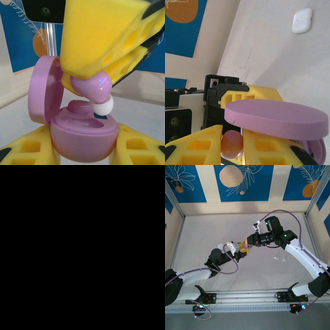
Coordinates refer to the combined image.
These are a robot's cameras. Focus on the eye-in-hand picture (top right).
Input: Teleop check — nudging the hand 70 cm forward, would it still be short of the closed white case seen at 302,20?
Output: nope
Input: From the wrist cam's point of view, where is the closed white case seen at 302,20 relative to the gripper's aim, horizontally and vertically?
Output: right 17.8 cm / up 6.1 cm
